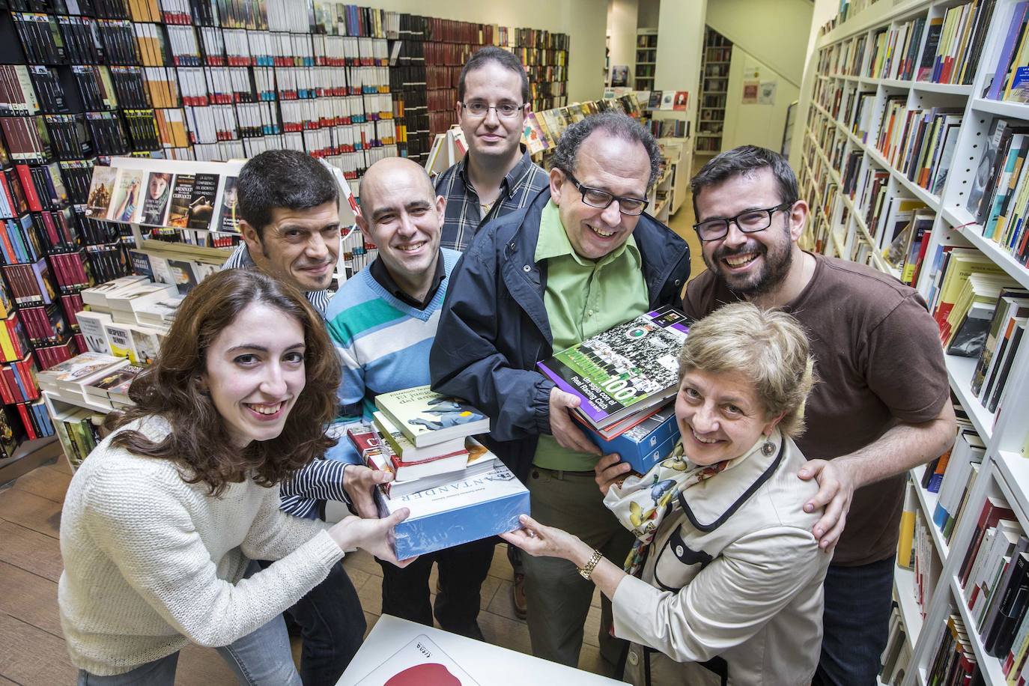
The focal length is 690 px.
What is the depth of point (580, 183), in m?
1.051
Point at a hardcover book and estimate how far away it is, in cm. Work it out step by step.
Location: (622, 367)
Edges: (567, 392), (688, 332)
Apparent size = sqrt((688 - 567)^2 + (392 - 332)^2) = 135 px
True size ≈ 19.4 cm
Distance from the camera = focal length * true size / apparent size = 690 * 19.4 / 135 = 99.2 cm
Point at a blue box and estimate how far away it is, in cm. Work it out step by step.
Location: (457, 512)
Edges: (395, 529), (528, 493)
Apparent size = sqrt((528 - 395)^2 + (529 - 493)^2) = 138 px
True size ≈ 19.0 cm
Distance from the camera = focal length * true size / apparent size = 690 * 19.0 / 138 = 95.0 cm
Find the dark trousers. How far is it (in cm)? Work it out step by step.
Location: (451, 586)
Edges: (383, 606), (489, 570)
Apparent size = sqrt((489 - 383)^2 + (606 - 570)^2) = 112 px
True size ≈ 22.6 cm
Distance from the camera = focal length * true size / apparent size = 690 * 22.6 / 112 = 139.2 cm
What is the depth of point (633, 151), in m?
1.039
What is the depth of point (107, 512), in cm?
82.4
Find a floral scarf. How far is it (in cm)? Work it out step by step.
Location: (662, 495)
Edges: (622, 523), (777, 429)
Apparent size = sqrt((777 - 622)^2 + (523 - 429)^2) = 181 px
True size ≈ 24.6 cm
Distance from the camera = focal length * true size / apparent size = 690 * 24.6 / 181 = 93.8 cm
